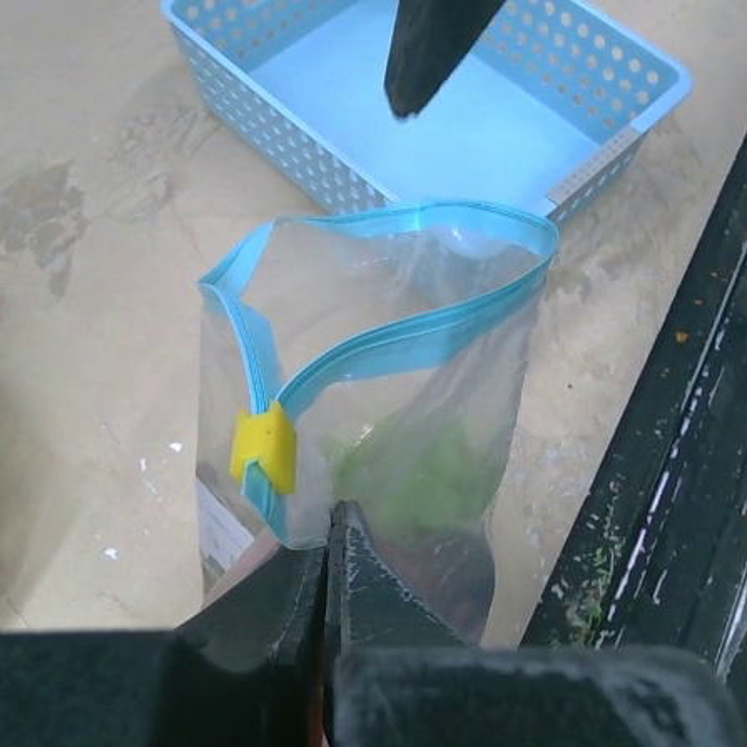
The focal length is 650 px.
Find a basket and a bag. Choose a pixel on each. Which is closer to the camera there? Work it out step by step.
Basket: at (545, 112), depth ≈ 49.8 cm
Bag: at (296, 435), depth ≈ 11.7 cm
Depths: 11.7 < 49.8
Closer: bag
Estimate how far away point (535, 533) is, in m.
0.379
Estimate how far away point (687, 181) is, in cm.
47.9
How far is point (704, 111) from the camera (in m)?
0.506
